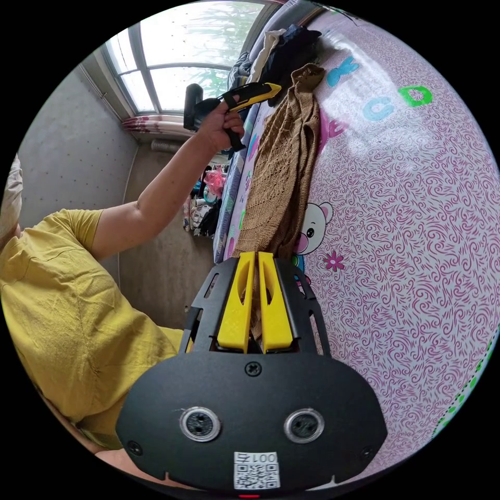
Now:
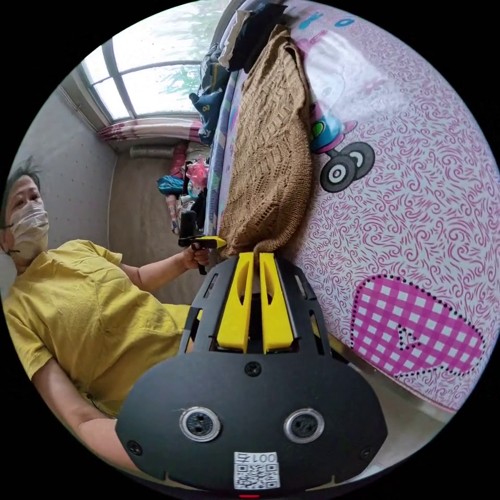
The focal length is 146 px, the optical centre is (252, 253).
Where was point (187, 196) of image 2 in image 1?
[202, 199]
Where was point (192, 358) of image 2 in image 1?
on the gripper
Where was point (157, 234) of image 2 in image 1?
[168, 228]
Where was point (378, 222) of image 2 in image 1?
moved
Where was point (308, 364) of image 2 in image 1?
on the gripper
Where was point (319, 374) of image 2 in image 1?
on the gripper
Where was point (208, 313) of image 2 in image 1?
on the gripper
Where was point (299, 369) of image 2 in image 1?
on the gripper
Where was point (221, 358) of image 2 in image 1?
on the gripper
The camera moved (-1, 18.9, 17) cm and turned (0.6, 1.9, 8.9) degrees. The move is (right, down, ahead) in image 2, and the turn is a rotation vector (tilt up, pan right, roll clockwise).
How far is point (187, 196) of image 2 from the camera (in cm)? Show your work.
Same point in image 1: (202, 199)
Lens distortion: too large to triangulate
Depth by eye ≈ 209.6 cm
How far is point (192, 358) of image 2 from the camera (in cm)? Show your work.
Same point in image 1: it moves with the camera, so can't triangulate
Depth by eye ≈ 4.6 cm
